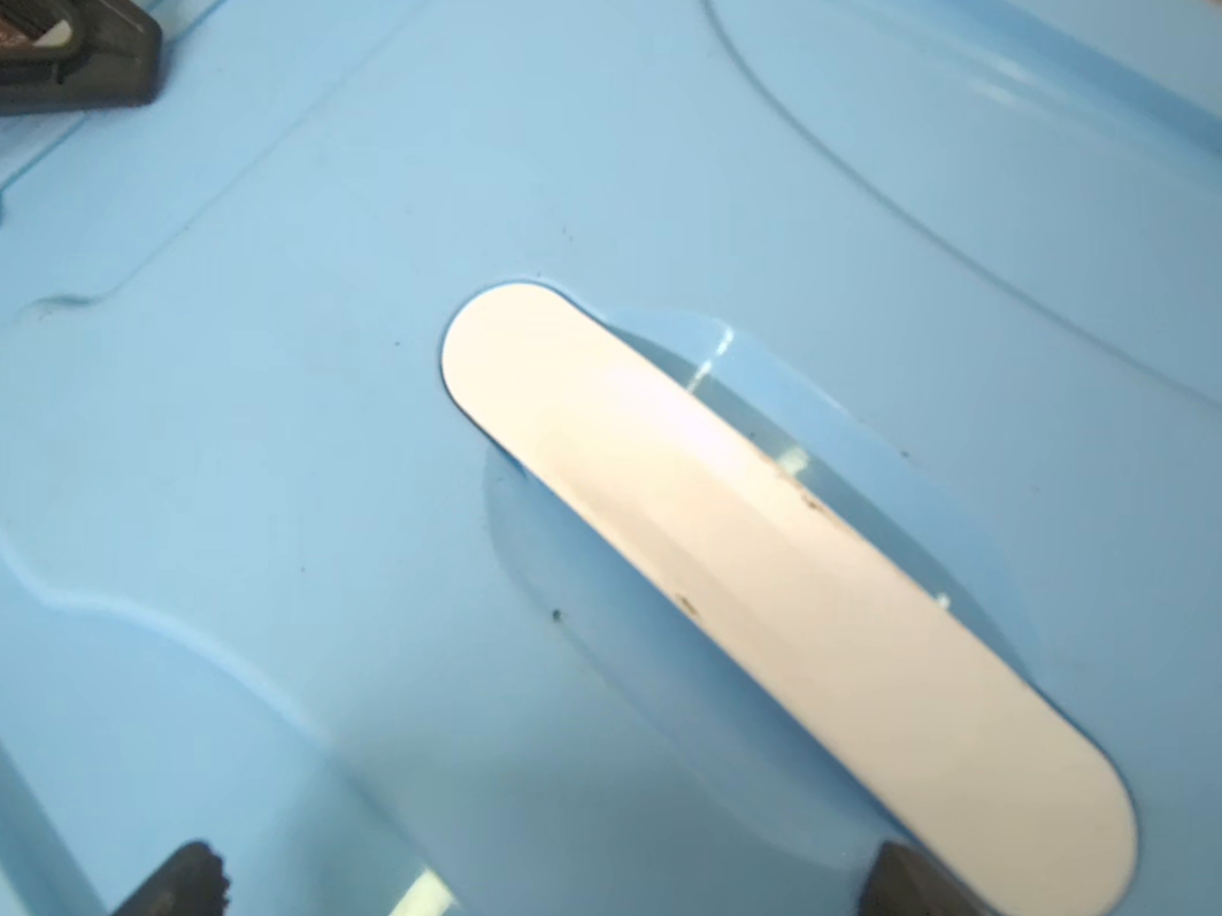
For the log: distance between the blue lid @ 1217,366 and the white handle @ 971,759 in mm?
67 millimeters
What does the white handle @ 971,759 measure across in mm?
24 millimeters
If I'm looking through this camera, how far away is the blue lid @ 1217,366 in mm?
113 millimeters
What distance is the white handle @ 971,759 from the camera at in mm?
98 millimeters
